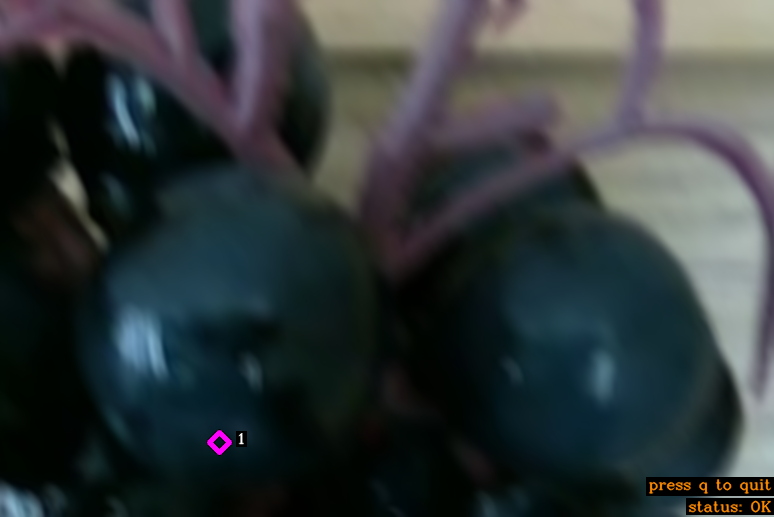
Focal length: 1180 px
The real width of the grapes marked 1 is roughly 1.9 cm.
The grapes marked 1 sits 7.1 cm from the camera.
